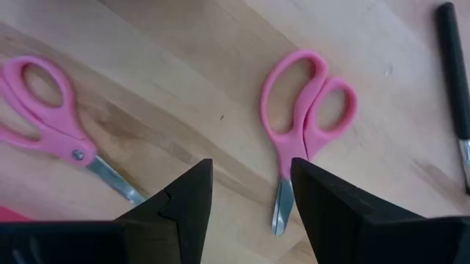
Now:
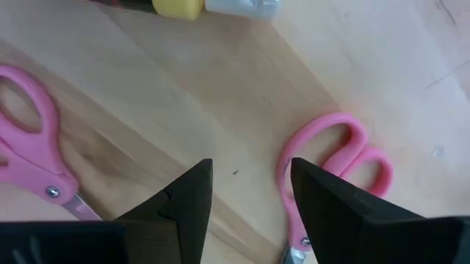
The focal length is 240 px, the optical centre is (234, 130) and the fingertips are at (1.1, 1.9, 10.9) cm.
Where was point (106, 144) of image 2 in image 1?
[115, 110]
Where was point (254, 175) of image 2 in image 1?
[238, 118]
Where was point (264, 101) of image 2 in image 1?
[235, 51]
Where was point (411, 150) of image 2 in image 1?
[367, 73]
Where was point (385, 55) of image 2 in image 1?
out of view
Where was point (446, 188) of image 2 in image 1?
[404, 103]
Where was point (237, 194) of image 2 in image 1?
[228, 138]
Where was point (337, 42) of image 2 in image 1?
out of view
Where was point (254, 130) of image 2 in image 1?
[232, 77]
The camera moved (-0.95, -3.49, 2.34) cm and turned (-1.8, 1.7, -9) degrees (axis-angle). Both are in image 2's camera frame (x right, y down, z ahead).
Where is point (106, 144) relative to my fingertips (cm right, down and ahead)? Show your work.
Match in image 1: (115, 110)
Lens distortion: small
Without the rotation = (115, 110) rotated by (1.8, -1.7, 9) degrees = (111, 83)
Shift in y = 83 - 144 = -61 px
Pixels from centre = 83 - 130 = -47 px
Depth = (focal length * move down - pixels from centre * move ahead) / shift = (240 * (-3.49) - (-47) * 2.34) / (-61) = (-837.6 - (-109.98)) / (-61) = -727.62 / (-61) = 11.9 cm
Right of the camera = (x - centre x) * depth / focal length = (106 - 234) * 11.9 / 240 = -6.3 cm
Down from the camera = (y - centre y) * depth / focal length = (144 - 130) * 11.9 / 240 = 0.7 cm
From the fingertips = (right, down, depth) - fingertips = (-6.3, 0.7, 11.9) - (1.1, 1.9, 10.9) = (-7.4, -1.2, 1.0) cm
Would the fingertips close on that exact spot? no
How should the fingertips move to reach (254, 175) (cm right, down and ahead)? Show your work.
Match in image 1: (238, 118)
Lens distortion: small
Without the rotation = (238, 118) rotated by (1.8, -1.7, 9) degrees = (233, 111)
Shift in y = 111 - 175 = -64 px
Pixels from centre = 111 - 130 = -19 px
Depth = (focal length * move down - pixels from centre * move ahead) / shift = (240 * (-3.49) - (-19) * 2.34) / (-64) = (-837.6 - (-44.46)) / (-64) = -793.14 / (-64) = 12.4 cm
Right of the camera = (x - centre x) * depth / focal length = (254 - 234) * 12.4 / 240 = 1.0 cm
Down from the camera = (y - centre y) * depth / focal length = (175 - 130) * 12.4 / 240 = 2.3 cm
From the fingertips = (right, down, depth) - fingertips = (1.0, 2.3, 12.4) - (1.1, 1.9, 10.9) = (-0.1, 0.4, 1.5) cm
Would the fingertips close on that exact spot? maybe
